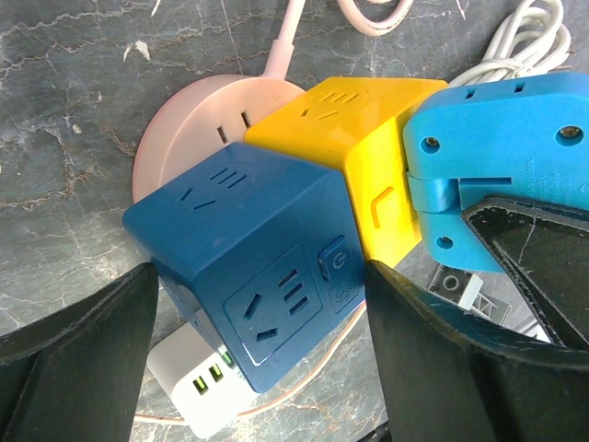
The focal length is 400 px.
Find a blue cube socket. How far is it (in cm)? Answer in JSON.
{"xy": [243, 230], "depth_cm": 11.5}
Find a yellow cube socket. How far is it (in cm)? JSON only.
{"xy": [338, 126], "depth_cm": 14.2}
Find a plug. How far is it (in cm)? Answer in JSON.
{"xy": [197, 375], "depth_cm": 19.1}
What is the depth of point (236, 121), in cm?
17.0
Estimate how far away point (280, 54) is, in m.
0.185
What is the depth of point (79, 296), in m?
0.176
